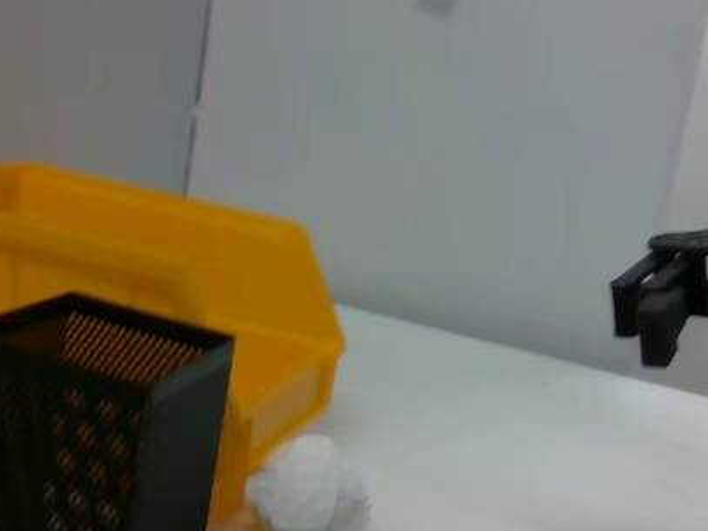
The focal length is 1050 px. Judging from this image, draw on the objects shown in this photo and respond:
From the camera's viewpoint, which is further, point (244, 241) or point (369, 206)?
point (369, 206)

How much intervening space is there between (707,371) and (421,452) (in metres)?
2.185

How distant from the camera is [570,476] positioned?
60.4 centimetres

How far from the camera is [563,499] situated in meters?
0.571

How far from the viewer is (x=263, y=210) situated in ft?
3.057

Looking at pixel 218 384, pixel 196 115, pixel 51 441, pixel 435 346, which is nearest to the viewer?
pixel 51 441

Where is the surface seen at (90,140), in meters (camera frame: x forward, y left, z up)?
(0.771, 0.195, 0.093)

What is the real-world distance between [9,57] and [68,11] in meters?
0.071

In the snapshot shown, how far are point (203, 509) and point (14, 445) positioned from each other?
8.5cm

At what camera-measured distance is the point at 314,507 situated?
16.99 inches

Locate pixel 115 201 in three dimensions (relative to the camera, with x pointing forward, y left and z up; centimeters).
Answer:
(58.6, 13.5, 3.6)

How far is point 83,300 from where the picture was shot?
0.396 meters

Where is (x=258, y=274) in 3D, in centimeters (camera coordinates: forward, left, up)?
(56.6, 5.1, -0.5)

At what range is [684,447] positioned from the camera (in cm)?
69.0

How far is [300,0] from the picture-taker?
901 mm

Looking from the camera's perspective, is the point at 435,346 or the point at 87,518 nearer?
the point at 87,518

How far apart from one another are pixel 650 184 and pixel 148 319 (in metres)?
0.554

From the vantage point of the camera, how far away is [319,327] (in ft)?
1.844

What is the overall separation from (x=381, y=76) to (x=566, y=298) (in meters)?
0.238

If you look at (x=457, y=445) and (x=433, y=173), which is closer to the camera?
(x=457, y=445)

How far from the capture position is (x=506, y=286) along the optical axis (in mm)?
883

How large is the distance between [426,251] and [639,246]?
16.8 centimetres

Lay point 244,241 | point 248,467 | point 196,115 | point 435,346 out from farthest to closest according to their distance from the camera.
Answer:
point 196,115
point 435,346
point 244,241
point 248,467
